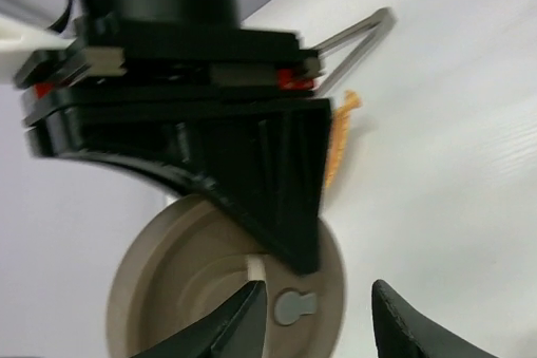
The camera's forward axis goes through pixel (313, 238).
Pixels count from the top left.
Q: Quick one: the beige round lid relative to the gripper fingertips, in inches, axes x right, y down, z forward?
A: -2.0, -0.3, 0.6
